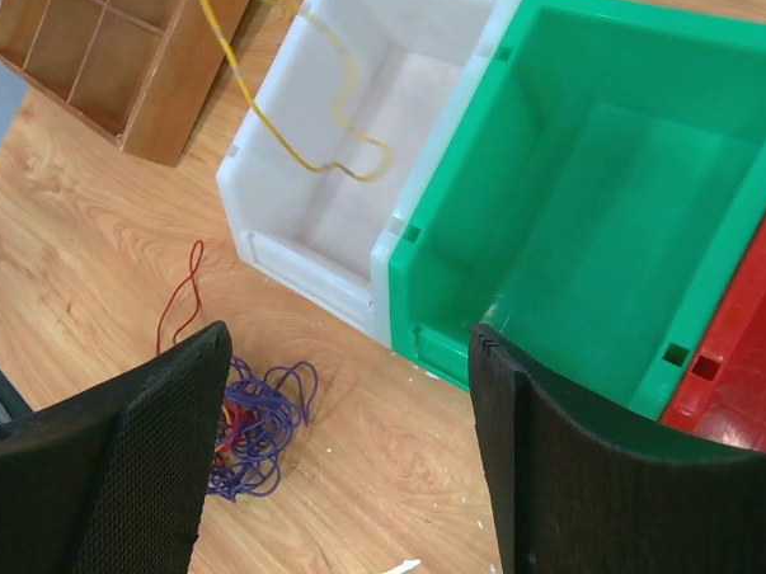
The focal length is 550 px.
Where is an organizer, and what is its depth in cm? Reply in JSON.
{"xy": [625, 145], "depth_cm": 28.3}
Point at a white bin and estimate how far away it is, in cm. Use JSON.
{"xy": [419, 18], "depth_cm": 30.2}
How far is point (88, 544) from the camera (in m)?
0.07
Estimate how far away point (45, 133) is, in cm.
52.5
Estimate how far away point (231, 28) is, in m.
0.41
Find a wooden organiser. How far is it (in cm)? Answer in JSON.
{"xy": [98, 33], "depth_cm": 42.3}
